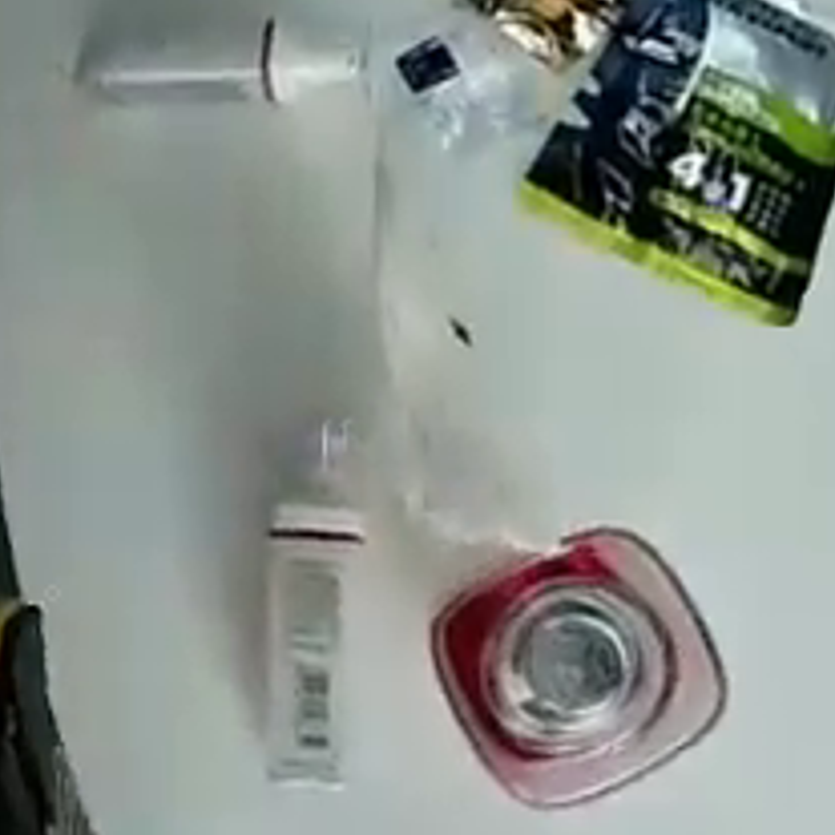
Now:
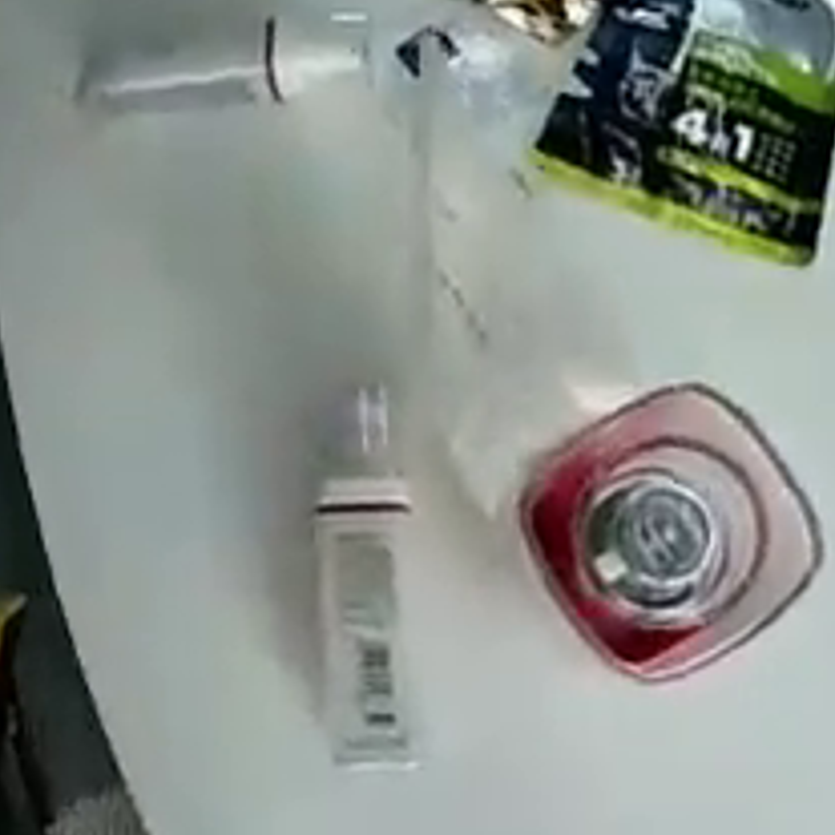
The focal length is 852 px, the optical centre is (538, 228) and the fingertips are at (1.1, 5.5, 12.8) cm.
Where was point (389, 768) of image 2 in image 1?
[317, 787]
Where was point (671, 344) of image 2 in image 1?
[640, 396]
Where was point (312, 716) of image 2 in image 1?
[253, 733]
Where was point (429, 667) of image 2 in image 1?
[365, 698]
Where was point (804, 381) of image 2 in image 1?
[771, 442]
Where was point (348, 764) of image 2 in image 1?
[281, 780]
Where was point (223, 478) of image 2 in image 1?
[189, 490]
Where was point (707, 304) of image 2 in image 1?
[680, 365]
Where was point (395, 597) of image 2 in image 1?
[339, 625]
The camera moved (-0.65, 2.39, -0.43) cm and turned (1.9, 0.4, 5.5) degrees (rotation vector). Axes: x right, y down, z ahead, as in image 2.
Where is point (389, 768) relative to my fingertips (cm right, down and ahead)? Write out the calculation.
Same point in image 1: (317, 787)
Lens distortion: too large to triangulate
Depth: about 20.4 cm
Right of the camera: about -4.2 cm
Down from the camera: about 15.4 cm
Offset = (right, down, depth) - fingertips = (-4.2, 15.4, 20.4) - (1.1, 5.5, 12.8) = (-5.3, 9.9, 7.6) cm
Between the fingers? no
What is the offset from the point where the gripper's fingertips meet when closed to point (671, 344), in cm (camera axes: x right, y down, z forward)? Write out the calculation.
Same point in image 1: (640, 396)
Lens distortion: small
Corrected for the turn = (640, 396) rotated by (-1.9, -0.4, -5.5) degrees = (652, 415)
Parallax in y = 415 - 344 = 71 px
Pixels from centre = 415 - 228 = 187 px
Depth = (focal length * move down - pixels from centre * move ahead) / parallax = (852 * 2.39 - 187 * (-0.43)) / 71 = (2036.28 - (-80.41)) / 71 = 2116.69 / 71 = 29.8 cm
Right of the camera: about 4.8 cm
Down from the camera: about 4.2 cm
Offset = (right, down, depth) - fingertips = (4.8, 4.2, 29.8) - (1.1, 5.5, 12.8) = (3.7, -1.3, 17.0) cm
Between the fingers? no
